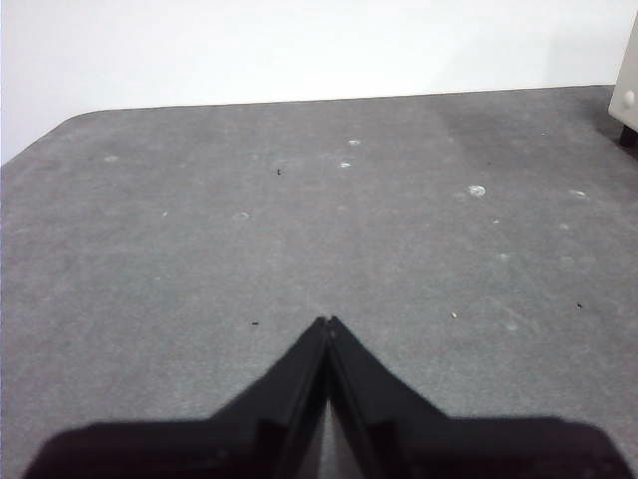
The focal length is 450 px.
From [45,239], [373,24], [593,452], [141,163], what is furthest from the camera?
[373,24]

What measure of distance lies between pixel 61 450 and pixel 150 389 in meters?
0.229

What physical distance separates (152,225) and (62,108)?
45.8cm

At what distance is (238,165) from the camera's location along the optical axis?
20.85 inches

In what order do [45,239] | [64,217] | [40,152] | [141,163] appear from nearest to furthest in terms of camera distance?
1. [45,239]
2. [64,217]
3. [141,163]
4. [40,152]

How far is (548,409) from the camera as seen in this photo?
9.47 inches

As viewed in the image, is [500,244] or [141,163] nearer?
[500,244]

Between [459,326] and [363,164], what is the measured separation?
0.269 metres

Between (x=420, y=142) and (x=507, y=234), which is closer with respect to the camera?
(x=507, y=234)

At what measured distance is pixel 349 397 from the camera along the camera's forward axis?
3.40 inches

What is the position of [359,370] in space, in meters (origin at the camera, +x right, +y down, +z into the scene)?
(0.007, 0.028, 0.096)

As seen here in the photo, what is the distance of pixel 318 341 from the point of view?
0.111 m

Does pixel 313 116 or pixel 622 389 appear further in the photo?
pixel 313 116

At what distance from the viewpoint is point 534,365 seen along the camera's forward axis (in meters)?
0.265

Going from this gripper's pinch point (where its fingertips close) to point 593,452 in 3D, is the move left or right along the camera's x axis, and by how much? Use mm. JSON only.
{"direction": "right", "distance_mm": 29}

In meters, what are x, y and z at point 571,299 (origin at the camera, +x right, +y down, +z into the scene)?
(0.167, 0.041, 0.310)

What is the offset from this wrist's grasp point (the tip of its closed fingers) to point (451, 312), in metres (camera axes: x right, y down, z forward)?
(0.083, 0.019, 0.182)

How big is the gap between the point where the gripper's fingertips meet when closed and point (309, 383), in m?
0.032

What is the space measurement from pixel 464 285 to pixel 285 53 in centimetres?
52.2

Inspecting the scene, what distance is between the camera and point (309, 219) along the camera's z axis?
41.8 centimetres

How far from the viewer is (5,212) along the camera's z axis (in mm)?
456

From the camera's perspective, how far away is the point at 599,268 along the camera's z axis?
33.7 cm

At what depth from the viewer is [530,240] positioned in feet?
1.221

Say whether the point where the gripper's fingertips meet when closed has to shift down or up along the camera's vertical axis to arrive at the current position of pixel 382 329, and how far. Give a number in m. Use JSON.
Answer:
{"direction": "down", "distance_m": 0.029}

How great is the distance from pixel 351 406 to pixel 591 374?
231 millimetres

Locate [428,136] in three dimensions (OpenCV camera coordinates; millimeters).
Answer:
(131, -133, 582)

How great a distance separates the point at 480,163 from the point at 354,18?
0.329m
